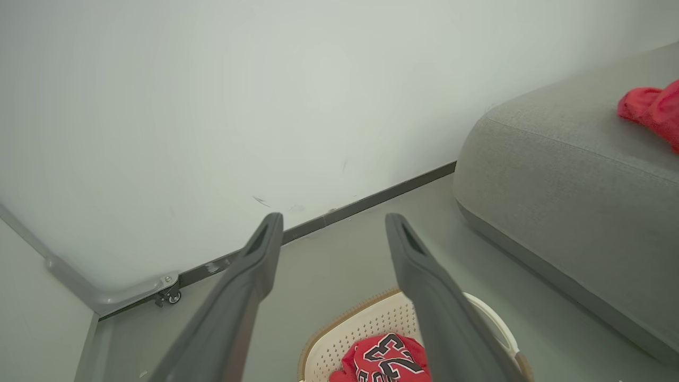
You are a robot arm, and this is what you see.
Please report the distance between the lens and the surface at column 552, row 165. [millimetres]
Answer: about 452 mm
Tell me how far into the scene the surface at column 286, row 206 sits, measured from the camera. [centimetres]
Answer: about 80.1 cm
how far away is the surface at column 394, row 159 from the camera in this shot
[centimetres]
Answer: about 88.0 cm
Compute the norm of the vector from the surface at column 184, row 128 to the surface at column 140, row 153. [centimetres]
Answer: about 11.6 cm
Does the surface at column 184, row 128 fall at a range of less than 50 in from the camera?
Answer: yes
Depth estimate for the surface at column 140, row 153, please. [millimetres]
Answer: about 578 mm
